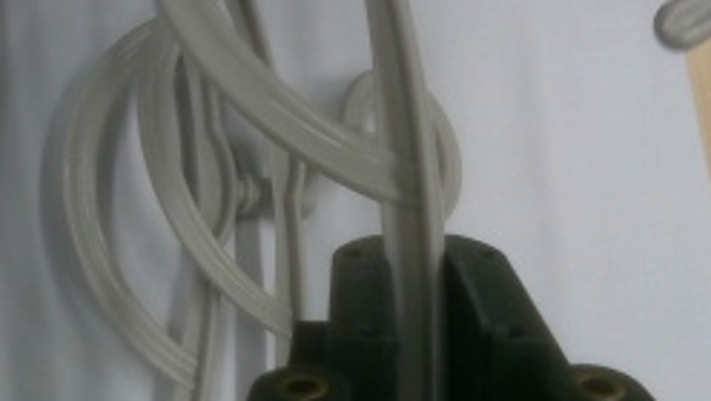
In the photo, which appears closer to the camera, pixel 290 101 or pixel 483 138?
pixel 290 101

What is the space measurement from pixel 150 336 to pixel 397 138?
11.3 centimetres

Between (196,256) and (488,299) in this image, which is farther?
(196,256)

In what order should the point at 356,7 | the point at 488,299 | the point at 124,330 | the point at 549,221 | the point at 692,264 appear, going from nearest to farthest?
1. the point at 488,299
2. the point at 124,330
3. the point at 356,7
4. the point at 549,221
5. the point at 692,264

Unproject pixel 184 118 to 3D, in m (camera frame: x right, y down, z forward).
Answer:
(-0.055, -0.026, 0.204)

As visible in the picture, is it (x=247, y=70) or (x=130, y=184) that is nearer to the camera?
(x=247, y=70)

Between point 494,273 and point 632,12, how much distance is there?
1.154 ft

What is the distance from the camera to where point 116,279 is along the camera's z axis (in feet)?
0.572

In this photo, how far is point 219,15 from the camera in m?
0.091

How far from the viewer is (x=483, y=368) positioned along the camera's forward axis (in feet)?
0.246

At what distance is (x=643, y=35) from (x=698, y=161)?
83 mm

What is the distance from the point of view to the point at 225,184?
0.663ft

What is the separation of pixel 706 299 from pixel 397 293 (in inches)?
12.68

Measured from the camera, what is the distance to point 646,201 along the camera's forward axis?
0.339 metres

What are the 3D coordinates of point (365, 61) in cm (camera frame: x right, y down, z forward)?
(0.4, -5.6, 25.9)

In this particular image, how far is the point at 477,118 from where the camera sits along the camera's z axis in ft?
0.935

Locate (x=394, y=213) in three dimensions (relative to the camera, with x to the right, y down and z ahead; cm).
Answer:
(0.6, 0.2, 9.2)

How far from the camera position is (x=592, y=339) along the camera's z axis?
0.940 ft

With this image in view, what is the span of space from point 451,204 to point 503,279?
6.85 inches

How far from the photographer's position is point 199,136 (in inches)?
7.98

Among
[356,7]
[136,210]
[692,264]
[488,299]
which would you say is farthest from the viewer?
[692,264]

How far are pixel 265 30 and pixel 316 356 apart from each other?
0.181 meters

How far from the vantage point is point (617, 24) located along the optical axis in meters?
0.371
